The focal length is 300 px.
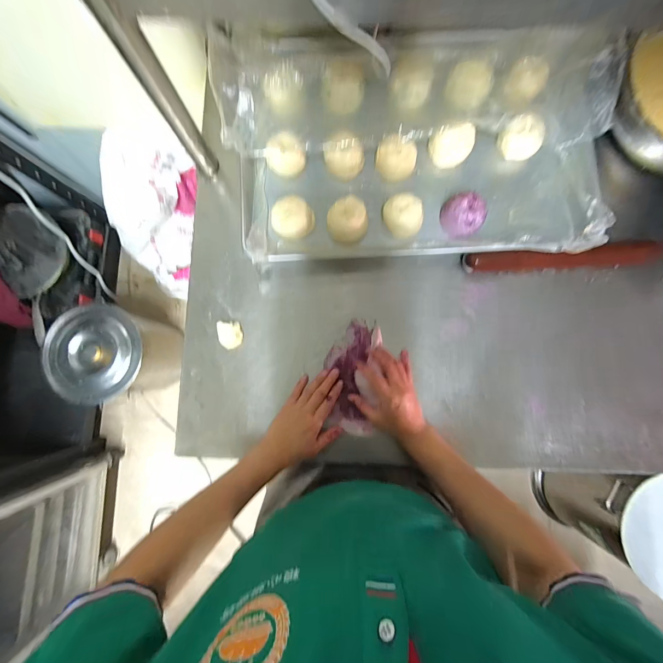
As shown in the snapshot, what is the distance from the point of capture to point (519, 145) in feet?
1.775

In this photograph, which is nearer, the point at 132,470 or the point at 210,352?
the point at 210,352

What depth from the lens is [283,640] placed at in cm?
17.6

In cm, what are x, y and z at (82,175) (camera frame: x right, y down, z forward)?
(-89.1, -55.8, 109.1)

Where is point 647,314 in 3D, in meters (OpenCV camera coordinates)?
(0.559, -0.030, 0.539)

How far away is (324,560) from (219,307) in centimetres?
42.7

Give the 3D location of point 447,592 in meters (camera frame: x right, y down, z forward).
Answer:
(0.076, 0.171, 0.200)

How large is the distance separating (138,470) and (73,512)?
0.291 metres

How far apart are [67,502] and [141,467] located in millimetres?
324

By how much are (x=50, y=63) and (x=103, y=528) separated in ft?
5.224

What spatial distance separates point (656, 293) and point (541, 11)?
1.767ft

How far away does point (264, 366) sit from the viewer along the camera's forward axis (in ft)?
1.742

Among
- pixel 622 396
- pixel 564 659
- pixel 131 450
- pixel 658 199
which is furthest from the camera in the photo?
pixel 131 450

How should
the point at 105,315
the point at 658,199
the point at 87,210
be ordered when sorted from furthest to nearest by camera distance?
the point at 87,210
the point at 105,315
the point at 658,199

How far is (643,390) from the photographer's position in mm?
523

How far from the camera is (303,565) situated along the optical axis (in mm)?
228

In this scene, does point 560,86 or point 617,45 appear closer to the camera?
point 617,45

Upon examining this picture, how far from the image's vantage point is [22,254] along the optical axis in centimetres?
105.5

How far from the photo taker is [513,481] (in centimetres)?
134.9

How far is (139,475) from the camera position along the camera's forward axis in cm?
138.5

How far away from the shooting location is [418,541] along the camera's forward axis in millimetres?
256

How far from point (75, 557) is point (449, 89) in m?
1.813

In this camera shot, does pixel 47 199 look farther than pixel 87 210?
No
